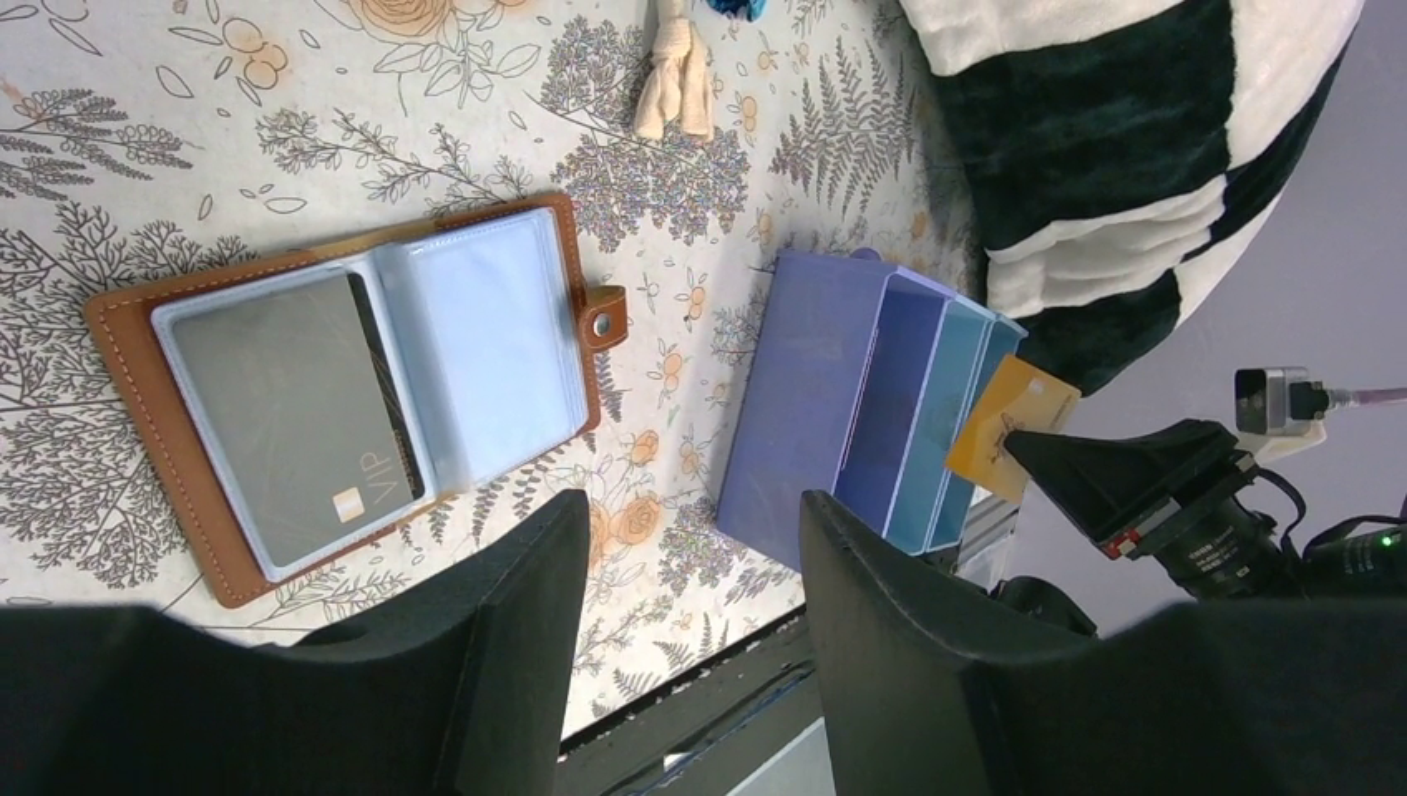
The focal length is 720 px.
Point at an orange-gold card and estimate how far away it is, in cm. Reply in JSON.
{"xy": [1027, 402], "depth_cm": 47.1}
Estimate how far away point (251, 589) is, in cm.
22.8
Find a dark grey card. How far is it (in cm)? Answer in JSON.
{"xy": [281, 352], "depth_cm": 21.3}
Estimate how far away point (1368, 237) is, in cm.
65.0
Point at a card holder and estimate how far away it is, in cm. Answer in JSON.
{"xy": [402, 257], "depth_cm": 23.2}
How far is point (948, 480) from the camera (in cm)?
48.5
